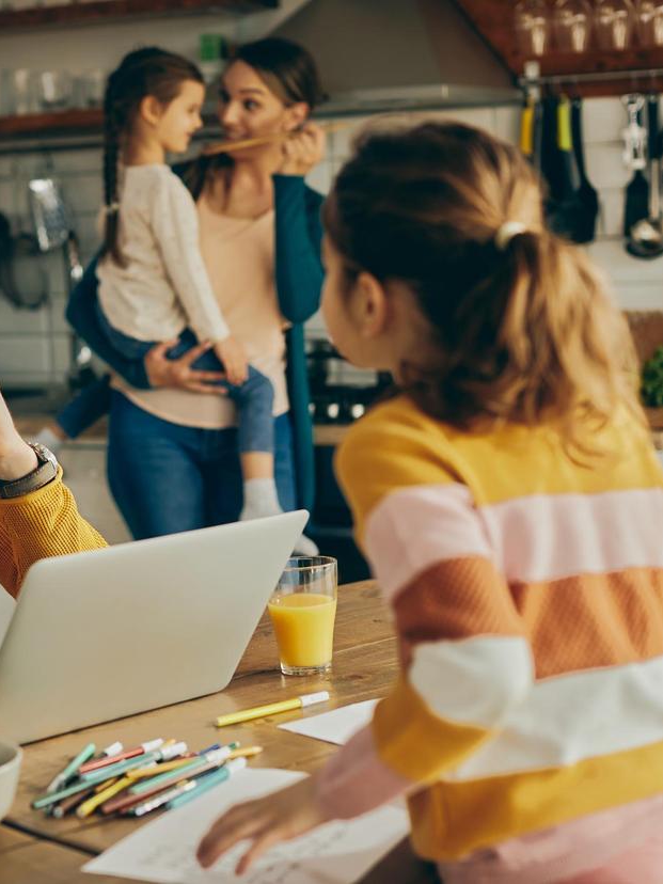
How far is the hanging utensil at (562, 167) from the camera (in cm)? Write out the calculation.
Edge pixels: (552, 94), (567, 239)
Real size across the view: about 34.8 cm
Size in pixels = sqrt((567 - 552)^2 + (239 - 94)^2) = 146 px
Focal length: about 1470 px
Depth = focal length * real size / size in pixels = 1470 * 34.8 / 146 = 350.4 cm
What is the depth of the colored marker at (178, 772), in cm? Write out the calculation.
Edge pixels: (137, 793), (231, 749)
Real size across the view: about 8.4 cm
Size in pixels = sqrt((231 - 137)^2 + (793 - 749)^2) = 104 px
Depth = focal length * real size / size in pixels = 1470 * 8.4 / 104 = 118.7 cm
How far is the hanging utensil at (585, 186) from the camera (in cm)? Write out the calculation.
Edge pixels: (580, 100), (584, 243)
Real size across the view: about 34.1 cm
Size in pixels = sqrt((584 - 580)^2 + (243 - 100)^2) = 143 px
Depth = focal length * real size / size in pixels = 1470 * 34.1 / 143 = 350.5 cm
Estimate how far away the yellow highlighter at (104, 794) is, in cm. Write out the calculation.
Edge pixels: (76, 815), (130, 776)
Real size across the view: about 5.2 cm
Size in pixels = sqrt((130 - 76)^2 + (815 - 776)^2) = 67 px
Depth = focal length * real size / size in pixels = 1470 * 5.2 / 67 = 114.1 cm
